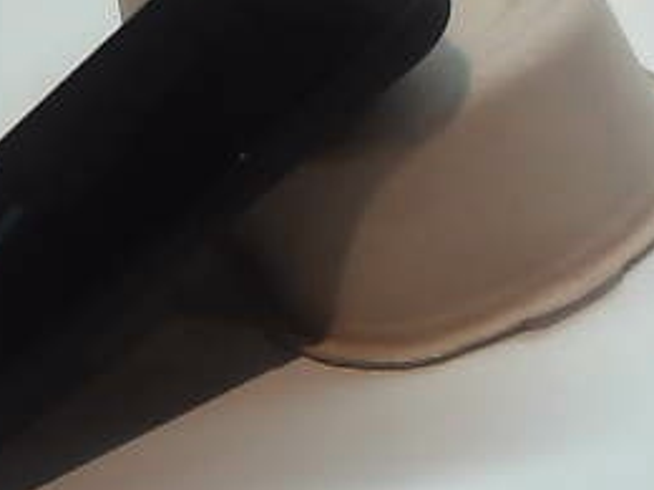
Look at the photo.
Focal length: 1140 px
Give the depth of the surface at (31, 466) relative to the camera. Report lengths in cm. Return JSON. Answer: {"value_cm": 26.1}
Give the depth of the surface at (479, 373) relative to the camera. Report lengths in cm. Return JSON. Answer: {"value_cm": 24.5}
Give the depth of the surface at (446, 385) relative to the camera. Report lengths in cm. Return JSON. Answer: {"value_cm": 24.5}
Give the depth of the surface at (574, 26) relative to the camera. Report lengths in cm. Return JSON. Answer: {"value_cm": 23.6}
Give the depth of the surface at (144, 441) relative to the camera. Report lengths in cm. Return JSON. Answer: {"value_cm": 25.7}
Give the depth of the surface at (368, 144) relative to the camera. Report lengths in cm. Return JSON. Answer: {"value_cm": 22.7}
